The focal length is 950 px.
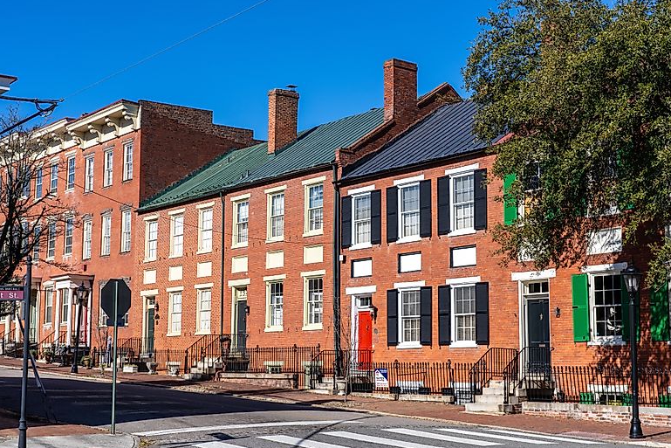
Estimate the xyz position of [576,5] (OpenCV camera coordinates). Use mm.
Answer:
(4961, -4494, 19757)

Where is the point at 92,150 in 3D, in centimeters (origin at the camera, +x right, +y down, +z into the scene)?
(-1186, -357, 4640)

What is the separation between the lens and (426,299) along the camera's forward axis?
2910cm

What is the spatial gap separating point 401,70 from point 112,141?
648 inches

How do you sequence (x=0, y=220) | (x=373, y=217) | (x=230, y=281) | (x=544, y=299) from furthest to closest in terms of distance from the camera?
(x=0, y=220) → (x=230, y=281) → (x=373, y=217) → (x=544, y=299)

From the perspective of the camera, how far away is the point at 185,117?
4480 cm

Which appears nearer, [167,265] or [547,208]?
[547,208]

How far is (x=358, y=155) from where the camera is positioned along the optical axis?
33026mm

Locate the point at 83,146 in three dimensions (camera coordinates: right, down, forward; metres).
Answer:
(-12.44, -3.83, 46.99)

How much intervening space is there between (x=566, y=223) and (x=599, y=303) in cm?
412

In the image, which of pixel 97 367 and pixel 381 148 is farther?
pixel 97 367

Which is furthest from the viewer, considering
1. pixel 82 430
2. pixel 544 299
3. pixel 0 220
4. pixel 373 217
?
pixel 0 220

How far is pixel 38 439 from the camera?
54.8 feet

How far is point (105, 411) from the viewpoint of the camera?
2198 cm

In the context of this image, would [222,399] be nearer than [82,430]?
No

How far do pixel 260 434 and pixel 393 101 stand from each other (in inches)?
754

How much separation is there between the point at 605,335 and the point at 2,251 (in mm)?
16497

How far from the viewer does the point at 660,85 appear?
1807 cm

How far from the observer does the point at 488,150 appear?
73.1 feet

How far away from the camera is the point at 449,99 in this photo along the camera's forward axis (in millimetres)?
35172

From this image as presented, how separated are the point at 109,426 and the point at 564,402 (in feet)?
37.1

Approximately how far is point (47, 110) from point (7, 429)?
621 centimetres

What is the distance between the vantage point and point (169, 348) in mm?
39769
